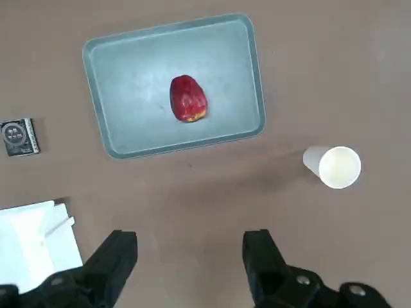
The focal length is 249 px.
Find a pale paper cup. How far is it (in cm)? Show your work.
Pixel: (334, 167)
Edge pixels: (306, 167), (361, 168)
Size in the image = √((361 - 306)² + (168 - 167)²) = 55 px
Physical size ≈ 10.2 cm
Depth = focal length · physical size / size in the image = 249 · 10.2 / 55 = 46.2 cm
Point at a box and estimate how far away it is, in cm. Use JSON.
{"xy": [32, 244], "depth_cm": 56.2}
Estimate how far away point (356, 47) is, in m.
0.514
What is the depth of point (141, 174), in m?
0.551
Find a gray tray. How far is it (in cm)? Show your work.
Pixel: (129, 77)
Edge pixels: (93, 101), (260, 72)
Size in the image = √((260 - 93)² + (101 - 72)²) = 169 px
Physical size ≈ 35.5 cm
Depth = focal length · physical size / size in the image = 249 · 35.5 / 169 = 52.3 cm
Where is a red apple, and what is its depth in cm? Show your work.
Pixel: (187, 99)
Edge pixels: (178, 76), (195, 120)
Size in the image = √((195 - 178)² + (120 - 76)²) = 47 px
Physical size ≈ 8.9 cm
Depth = focal length · physical size / size in the image = 249 · 8.9 / 47 = 47.2 cm
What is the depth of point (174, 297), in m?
0.605
